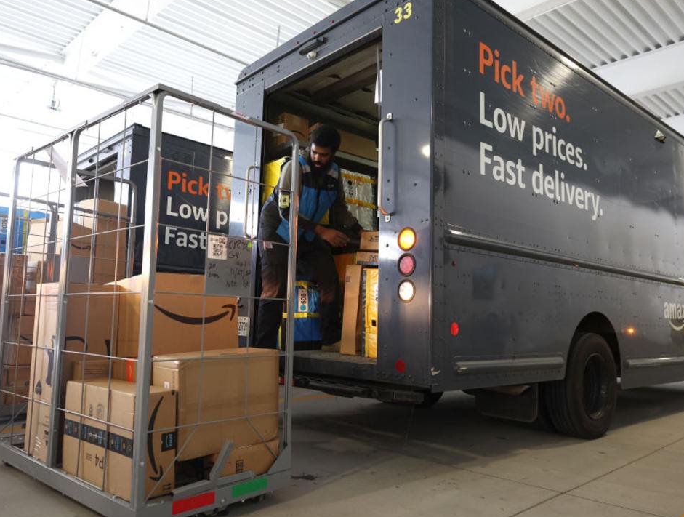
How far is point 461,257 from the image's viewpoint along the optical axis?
3.49 m

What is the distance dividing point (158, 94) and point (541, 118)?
2.86 meters

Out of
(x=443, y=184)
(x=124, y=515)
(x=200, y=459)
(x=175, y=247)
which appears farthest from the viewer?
(x=175, y=247)

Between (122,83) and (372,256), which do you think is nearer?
(372,256)

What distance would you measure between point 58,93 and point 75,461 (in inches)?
509

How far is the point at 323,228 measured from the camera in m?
4.79

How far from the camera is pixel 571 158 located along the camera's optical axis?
15.0 ft

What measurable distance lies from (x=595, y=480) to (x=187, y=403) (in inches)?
103

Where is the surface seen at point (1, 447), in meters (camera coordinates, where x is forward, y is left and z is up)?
(3.47, 2.11, -1.17)

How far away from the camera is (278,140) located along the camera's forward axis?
499 centimetres

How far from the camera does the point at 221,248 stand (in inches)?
112

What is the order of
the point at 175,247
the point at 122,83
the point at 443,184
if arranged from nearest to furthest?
the point at 443,184
the point at 175,247
the point at 122,83

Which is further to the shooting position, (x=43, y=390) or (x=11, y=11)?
(x=11, y=11)

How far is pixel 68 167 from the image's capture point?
336 centimetres

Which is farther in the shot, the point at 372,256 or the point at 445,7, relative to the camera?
the point at 372,256

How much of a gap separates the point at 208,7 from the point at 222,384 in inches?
331

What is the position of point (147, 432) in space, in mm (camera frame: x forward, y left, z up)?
(2471, 857, -764)

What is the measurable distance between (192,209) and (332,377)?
413 cm

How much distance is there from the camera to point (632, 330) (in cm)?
518

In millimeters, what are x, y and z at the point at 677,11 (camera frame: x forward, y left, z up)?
(9257, -5424, 4002)

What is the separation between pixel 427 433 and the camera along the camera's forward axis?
4.97 metres

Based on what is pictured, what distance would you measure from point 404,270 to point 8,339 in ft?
9.04

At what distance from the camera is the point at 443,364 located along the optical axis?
3.32 metres
